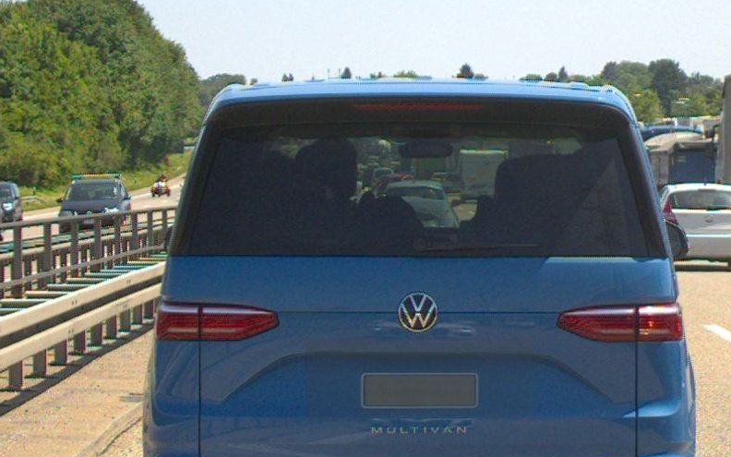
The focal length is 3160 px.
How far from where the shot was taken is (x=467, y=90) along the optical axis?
10.6m

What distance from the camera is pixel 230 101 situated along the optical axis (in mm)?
10729

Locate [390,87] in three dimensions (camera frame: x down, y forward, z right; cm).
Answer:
(-49, 1098, 9)

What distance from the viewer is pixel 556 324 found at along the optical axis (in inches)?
406

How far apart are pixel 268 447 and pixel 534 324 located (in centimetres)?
96

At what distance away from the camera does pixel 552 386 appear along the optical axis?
1034 cm

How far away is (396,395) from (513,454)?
44cm

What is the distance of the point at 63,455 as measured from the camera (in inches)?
655

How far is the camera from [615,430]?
1029cm

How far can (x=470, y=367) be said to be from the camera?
10.3m

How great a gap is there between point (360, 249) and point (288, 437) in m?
0.65

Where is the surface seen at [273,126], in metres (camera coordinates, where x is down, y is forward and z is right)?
(-0.33, 10.40, -0.30)

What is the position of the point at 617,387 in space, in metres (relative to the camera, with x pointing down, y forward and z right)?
(0.52, 10.33, 0.82)

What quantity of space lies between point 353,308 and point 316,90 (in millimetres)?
871

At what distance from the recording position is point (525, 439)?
33.8 ft

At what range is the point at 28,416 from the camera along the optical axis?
18956 millimetres

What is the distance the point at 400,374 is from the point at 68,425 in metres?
8.26

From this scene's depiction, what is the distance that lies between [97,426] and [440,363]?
8349 mm
